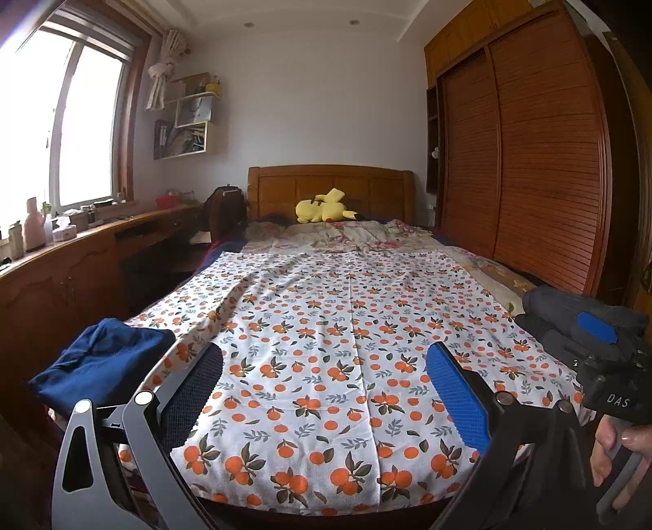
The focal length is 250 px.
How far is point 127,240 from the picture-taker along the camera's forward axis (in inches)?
42.42

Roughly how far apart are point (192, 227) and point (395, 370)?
1953mm

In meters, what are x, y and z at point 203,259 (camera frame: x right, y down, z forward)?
(-0.668, -0.082, 1.281)

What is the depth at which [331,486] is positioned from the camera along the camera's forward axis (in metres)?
0.237

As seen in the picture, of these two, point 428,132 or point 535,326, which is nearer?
point 535,326

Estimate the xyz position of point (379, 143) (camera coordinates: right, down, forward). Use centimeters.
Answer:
(52.0, -121.2, 206.2)

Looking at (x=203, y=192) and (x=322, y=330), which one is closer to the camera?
(x=322, y=330)

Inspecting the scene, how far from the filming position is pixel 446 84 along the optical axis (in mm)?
1397

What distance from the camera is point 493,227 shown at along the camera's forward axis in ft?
3.894

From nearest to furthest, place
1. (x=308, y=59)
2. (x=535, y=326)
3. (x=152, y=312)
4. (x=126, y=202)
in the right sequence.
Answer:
1. (x=535, y=326)
2. (x=152, y=312)
3. (x=126, y=202)
4. (x=308, y=59)

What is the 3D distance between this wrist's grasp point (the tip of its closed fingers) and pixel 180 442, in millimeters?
88

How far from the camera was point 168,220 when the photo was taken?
1538 millimetres

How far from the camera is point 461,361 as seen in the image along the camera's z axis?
0.468 meters

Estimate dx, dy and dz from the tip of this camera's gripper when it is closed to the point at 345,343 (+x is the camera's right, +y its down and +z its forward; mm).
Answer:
(51, 130, 445)

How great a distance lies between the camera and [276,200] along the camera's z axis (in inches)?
81.95

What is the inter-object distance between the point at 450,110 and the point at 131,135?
2.529 m

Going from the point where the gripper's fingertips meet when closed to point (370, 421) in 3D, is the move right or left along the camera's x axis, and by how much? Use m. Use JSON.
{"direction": "right", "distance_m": 0.075}

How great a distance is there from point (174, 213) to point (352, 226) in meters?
1.366

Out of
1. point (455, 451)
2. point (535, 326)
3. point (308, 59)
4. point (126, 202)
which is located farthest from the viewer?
point (308, 59)

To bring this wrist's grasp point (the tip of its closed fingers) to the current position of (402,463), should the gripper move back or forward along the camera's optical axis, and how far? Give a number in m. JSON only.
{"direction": "forward", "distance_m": 0.128}

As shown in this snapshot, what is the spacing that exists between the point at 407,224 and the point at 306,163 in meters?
1.041

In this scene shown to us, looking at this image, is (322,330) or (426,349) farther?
(322,330)

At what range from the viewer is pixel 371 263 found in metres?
1.179

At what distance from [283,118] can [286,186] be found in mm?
667

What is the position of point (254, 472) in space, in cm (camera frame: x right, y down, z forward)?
(-9.2, 26.3, 24.6)

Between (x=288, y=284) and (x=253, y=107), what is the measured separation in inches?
76.15

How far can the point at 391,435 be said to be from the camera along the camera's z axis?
314 millimetres
